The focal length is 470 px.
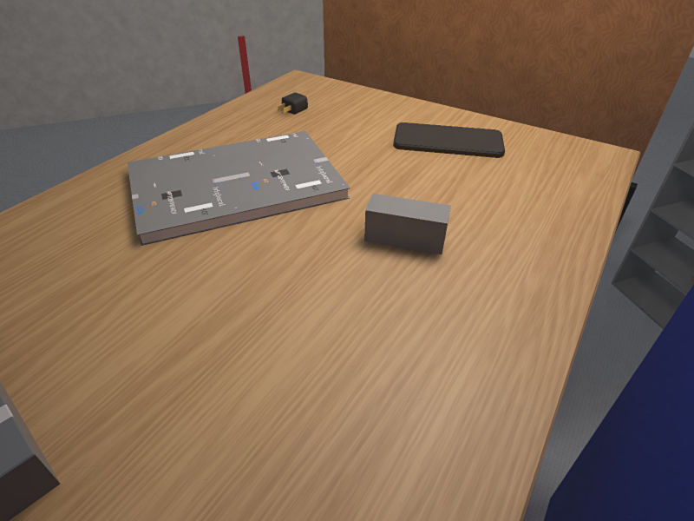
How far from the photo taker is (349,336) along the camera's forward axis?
38.8cm

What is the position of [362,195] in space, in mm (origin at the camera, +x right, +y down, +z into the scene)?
(18, -75, 547)

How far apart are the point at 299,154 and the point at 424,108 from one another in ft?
0.83

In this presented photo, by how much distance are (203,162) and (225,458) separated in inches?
14.73

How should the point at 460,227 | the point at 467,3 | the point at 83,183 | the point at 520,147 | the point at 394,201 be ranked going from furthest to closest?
the point at 467,3, the point at 520,147, the point at 83,183, the point at 460,227, the point at 394,201

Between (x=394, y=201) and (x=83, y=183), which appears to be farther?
(x=83, y=183)

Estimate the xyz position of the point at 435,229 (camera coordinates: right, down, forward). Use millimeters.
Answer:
(85, -29, 451)

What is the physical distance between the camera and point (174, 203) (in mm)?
507

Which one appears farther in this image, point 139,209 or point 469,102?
point 469,102

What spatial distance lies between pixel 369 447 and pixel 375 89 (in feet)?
2.06

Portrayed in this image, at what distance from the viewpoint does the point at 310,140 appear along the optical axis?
2.035 feet

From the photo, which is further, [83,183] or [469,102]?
[469,102]

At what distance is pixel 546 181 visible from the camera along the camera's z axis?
1.884 ft

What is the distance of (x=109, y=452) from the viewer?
312 millimetres

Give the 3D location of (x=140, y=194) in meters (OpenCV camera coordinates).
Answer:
(-0.227, -0.072, 0.519)

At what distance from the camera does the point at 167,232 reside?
47.9cm

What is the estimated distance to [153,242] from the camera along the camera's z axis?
47.8 cm

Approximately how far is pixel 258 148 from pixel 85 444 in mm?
396

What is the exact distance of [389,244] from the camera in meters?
0.48

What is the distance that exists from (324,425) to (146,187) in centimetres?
35.2

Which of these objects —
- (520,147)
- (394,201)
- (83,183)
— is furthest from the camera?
(520,147)

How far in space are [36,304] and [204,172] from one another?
0.745 ft

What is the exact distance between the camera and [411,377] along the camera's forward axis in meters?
0.36
